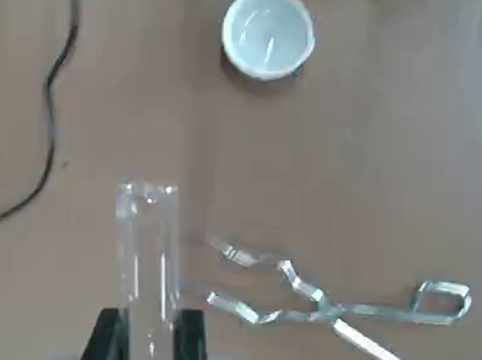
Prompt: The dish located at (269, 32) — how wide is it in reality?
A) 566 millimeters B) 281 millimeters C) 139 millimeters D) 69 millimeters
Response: D)

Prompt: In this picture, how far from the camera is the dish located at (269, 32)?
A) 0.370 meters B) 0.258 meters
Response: A)

